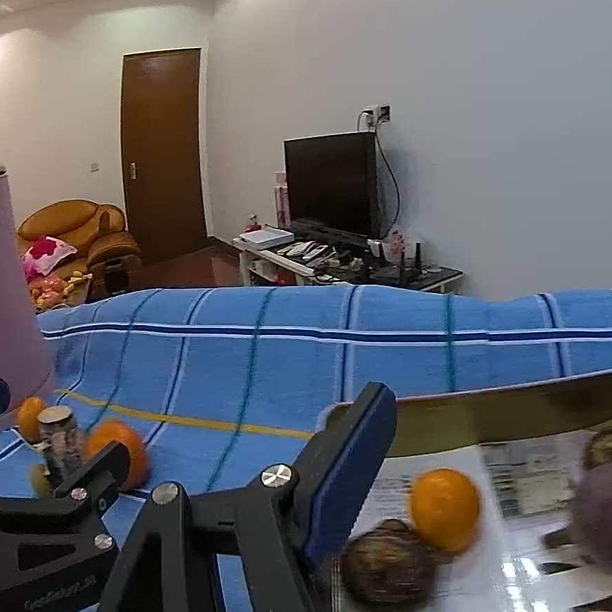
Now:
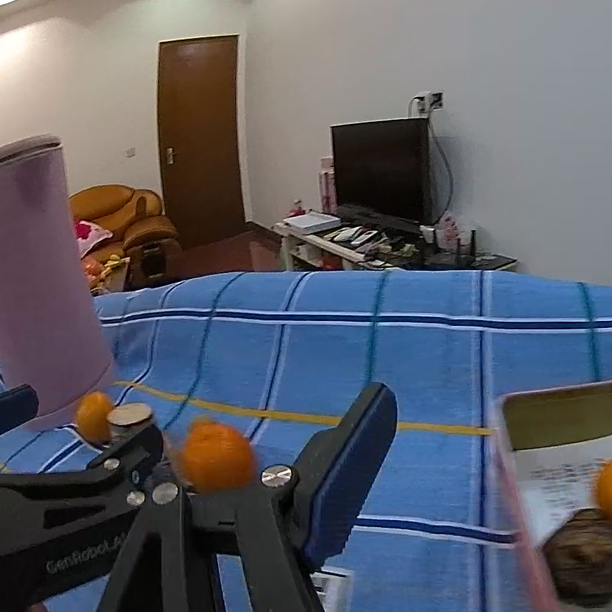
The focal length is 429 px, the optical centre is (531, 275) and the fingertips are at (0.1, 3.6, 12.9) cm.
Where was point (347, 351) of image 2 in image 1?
[233, 361]
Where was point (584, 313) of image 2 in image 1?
[444, 326]
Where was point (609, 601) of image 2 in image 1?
out of view
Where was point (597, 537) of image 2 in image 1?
[387, 547]
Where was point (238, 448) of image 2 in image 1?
[134, 448]
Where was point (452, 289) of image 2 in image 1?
[326, 303]
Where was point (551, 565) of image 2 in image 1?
[346, 569]
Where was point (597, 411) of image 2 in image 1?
[447, 424]
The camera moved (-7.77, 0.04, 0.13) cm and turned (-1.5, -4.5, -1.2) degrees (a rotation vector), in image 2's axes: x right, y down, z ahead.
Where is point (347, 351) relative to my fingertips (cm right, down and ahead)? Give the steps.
Match in image 1: (233, 361)
Lens distortion: too large to triangulate
Depth ≈ 28.4 cm
Right of the camera ≈ -13.2 cm
Down from the camera ≈ 5.4 cm
From the fingertips = (right, down, depth) - fingertips = (-13.2, 5.4, 28.4) - (0.1, 3.6, 12.9) = (-13.3, 1.8, 15.5) cm
Is that point where the fingertips would close? no
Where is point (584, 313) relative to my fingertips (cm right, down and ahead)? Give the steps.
Match in image 1: (444, 326)
Lens distortion: small
Corrected for the turn = (444, 326) rotated by (1.5, 4.5, 1.2) degrees = (478, 313)
Shift in x = 478 - 584 = -106 px
Pixels from centre = 478 - 531 = -53 px
Depth = (focal length × move right - pixels from centre × move ahead) / shift = (429 × (-7.77) - (-53) × 0.13) / (-106) = (-3333.33 - (-6.89)) / (-106) = -3326.44 / (-106) = 31.4 cm
Right of the camera = (x - centre x) × depth / focal length = (584 - 531) × 31.4 / 429 = 3.9 cm
Down from the camera = (y - centre y) × depth / focal length = (313 - 275) × 31.4 / 429 = 2.8 cm
From the fingertips = (right, down, depth) - fingertips = (3.9, 2.8, 31.4) - (0.1, 3.6, 12.9) = (3.8, -0.8, 18.5) cm
Is that point where the fingertips would close? no
